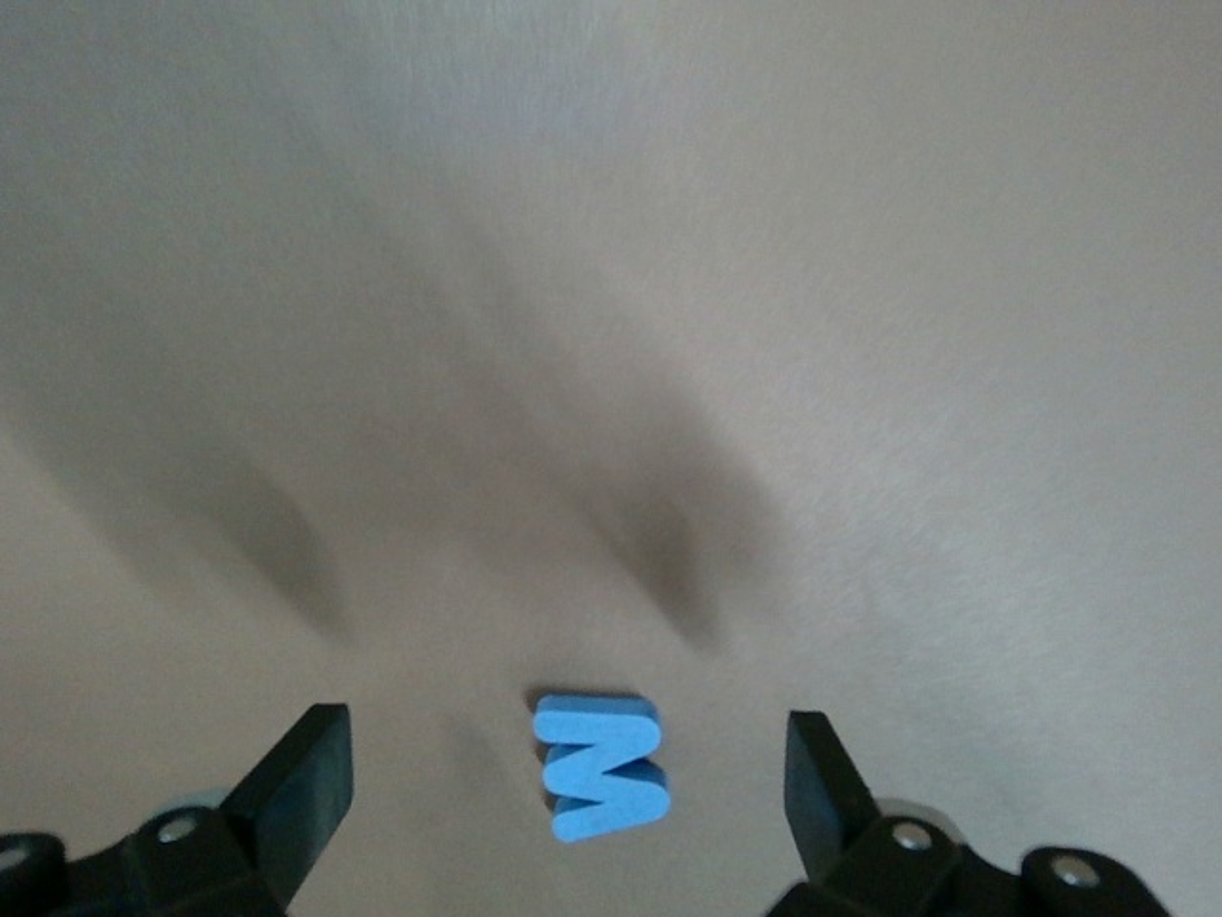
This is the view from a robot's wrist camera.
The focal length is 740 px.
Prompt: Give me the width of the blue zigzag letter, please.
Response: About 27 millimetres.

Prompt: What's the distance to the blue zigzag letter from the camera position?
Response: About 186 millimetres.

